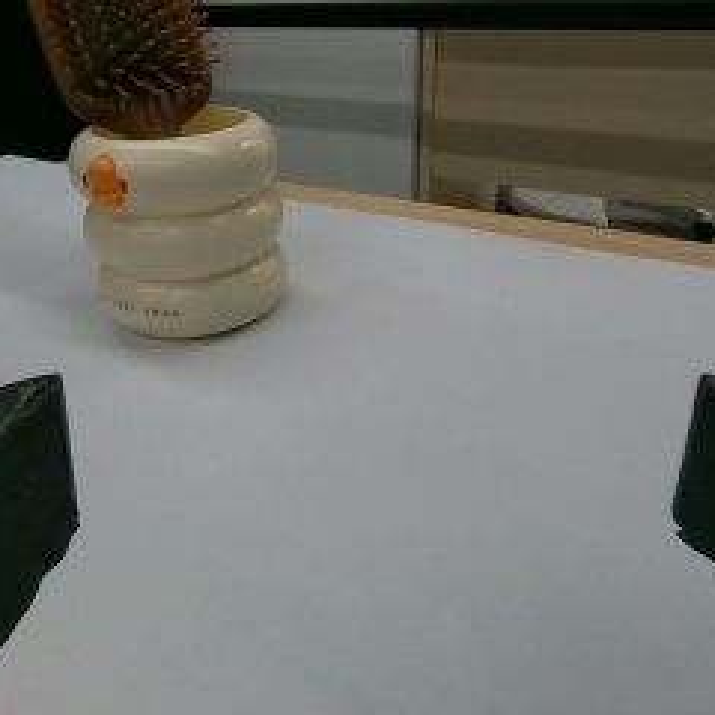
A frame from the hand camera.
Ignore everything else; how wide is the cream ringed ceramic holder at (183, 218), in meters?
0.096 m
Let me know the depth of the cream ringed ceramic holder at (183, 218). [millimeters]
299 mm
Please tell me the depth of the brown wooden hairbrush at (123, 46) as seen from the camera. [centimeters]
30.4 cm
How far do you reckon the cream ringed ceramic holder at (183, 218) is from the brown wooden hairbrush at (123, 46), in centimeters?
8.8 cm
